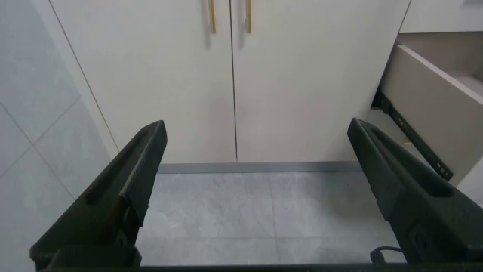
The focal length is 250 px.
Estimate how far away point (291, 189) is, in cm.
92.0
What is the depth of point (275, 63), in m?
0.639
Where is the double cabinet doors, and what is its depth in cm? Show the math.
Pixel: (303, 75)
Edges: (87, 81), (377, 81)
Apparent span = 377 - 87 = 290 px
Physical span ≈ 79.3 cm
Depth = focal length · physical span / apparent span = 250 · 79.3 / 290 = 68.4 cm
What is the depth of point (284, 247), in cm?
74.1
